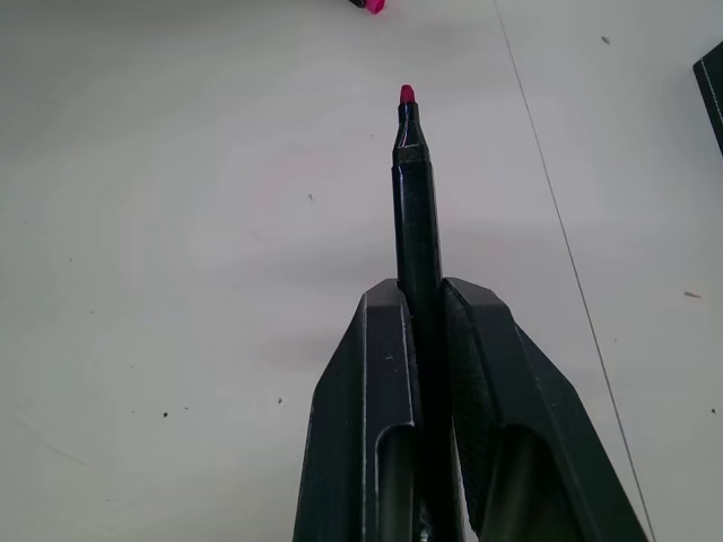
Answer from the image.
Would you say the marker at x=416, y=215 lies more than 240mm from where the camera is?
No.

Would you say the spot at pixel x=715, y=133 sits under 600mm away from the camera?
Yes.

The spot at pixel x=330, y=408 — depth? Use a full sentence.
The spot at pixel x=330, y=408 sits 62mm from the camera.

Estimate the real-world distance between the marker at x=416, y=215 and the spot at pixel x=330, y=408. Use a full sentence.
distance from the marker at x=416, y=215 to the spot at pixel x=330, y=408 is roughly 48mm

